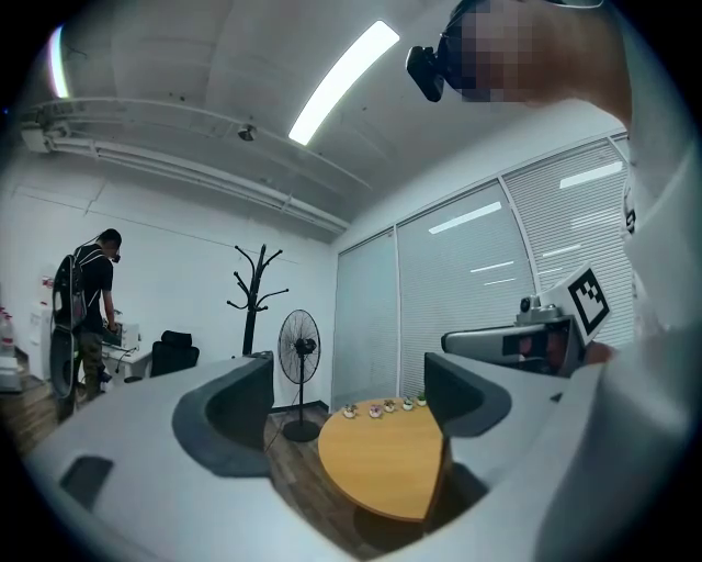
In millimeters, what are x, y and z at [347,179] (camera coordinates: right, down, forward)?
(-75, -1657, 2502)

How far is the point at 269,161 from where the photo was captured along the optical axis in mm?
2019

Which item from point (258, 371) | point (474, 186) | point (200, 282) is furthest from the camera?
point (200, 282)

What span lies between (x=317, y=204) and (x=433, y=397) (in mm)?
2851

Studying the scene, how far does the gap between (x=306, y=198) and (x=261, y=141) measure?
1056 millimetres

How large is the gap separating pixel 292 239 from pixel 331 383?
2161mm

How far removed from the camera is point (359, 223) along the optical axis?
228.2 centimetres

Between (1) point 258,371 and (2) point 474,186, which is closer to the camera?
(1) point 258,371

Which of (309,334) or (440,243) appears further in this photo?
(309,334)

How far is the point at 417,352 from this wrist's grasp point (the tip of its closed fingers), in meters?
1.393

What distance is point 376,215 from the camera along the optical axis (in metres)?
2.039

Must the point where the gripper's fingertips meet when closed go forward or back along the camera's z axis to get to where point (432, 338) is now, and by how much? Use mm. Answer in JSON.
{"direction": "forward", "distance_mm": 1088}

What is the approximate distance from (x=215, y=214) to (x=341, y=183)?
1.940 metres

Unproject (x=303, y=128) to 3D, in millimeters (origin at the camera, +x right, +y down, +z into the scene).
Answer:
(-414, -1287, 1095)

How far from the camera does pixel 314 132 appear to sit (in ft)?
3.738

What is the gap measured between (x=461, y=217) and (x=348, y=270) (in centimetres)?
147.8

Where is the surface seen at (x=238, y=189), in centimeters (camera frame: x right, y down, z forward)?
(-131.7, -104.6, 156.5)

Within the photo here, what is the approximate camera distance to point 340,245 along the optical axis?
2.529m

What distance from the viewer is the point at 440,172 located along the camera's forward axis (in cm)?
143.1

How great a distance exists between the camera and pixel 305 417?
171.4cm

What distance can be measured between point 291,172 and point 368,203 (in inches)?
51.04

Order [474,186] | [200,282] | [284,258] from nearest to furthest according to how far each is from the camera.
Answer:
[474,186]
[200,282]
[284,258]

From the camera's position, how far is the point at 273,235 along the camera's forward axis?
2216 mm

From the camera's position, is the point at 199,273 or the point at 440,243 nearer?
the point at 440,243

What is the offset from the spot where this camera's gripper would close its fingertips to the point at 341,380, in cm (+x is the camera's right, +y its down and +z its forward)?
(-13.5, 123.2, 178.8)

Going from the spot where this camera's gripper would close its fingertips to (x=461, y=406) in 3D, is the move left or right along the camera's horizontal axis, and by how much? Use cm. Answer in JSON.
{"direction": "right", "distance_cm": 3.5}

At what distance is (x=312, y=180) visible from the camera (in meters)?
2.395
